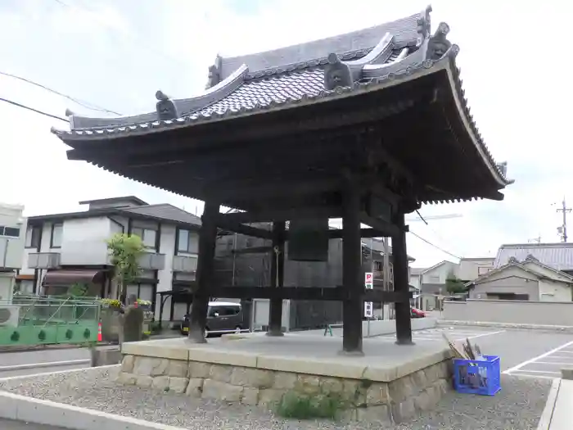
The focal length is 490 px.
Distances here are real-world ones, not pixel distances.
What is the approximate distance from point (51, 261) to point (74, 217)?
307 centimetres

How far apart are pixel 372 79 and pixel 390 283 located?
68.6ft

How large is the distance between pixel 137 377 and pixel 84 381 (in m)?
1.03

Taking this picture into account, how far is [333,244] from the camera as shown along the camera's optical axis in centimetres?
2014

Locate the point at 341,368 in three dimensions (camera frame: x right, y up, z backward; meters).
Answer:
(0.66, -1.85, -5.84)

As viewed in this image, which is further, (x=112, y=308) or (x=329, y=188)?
(x=112, y=308)

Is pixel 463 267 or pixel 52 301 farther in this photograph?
pixel 463 267

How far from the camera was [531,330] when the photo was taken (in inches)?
1222

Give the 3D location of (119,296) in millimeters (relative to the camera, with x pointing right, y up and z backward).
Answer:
(-9234, -4515, -26828)

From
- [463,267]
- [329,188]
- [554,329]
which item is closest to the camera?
[329,188]

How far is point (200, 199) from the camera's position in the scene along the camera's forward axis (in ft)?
28.5

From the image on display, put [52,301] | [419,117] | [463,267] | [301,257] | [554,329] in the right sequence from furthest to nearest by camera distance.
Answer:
1. [463,267]
2. [554,329]
3. [52,301]
4. [301,257]
5. [419,117]

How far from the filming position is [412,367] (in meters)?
6.39

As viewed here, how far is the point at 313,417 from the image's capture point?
18.7 feet

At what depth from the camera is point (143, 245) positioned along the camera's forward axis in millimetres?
26984

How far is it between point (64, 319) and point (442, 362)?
1559cm

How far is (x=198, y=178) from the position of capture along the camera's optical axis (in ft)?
27.9

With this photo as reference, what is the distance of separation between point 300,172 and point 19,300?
1833 centimetres

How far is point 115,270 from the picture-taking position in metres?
27.2

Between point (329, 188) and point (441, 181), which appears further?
point (441, 181)

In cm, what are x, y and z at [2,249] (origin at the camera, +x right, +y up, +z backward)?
(-1297, -157, -2223)

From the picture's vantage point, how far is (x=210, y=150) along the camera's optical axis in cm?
730

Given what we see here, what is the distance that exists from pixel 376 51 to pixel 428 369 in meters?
4.95
